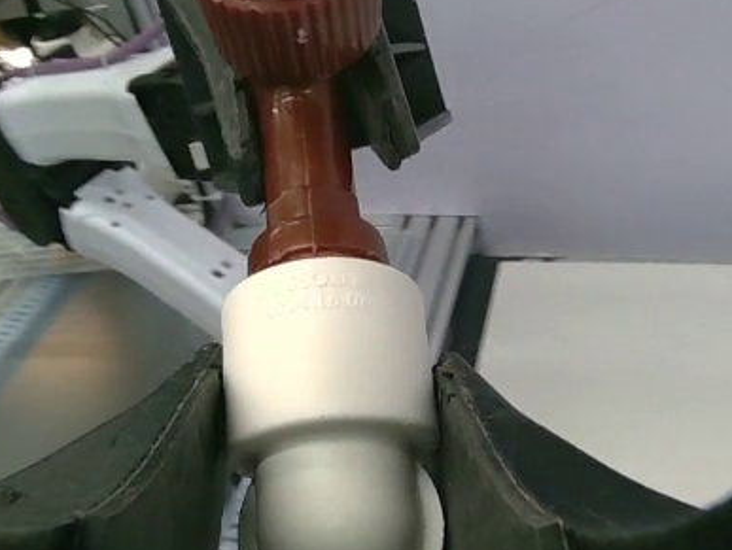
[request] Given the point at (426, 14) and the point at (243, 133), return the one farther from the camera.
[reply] The point at (426, 14), it's more distant.
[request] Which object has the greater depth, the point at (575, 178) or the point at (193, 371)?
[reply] The point at (575, 178), by depth.
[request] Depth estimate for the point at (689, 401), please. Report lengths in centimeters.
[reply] Estimated at 55.1cm.
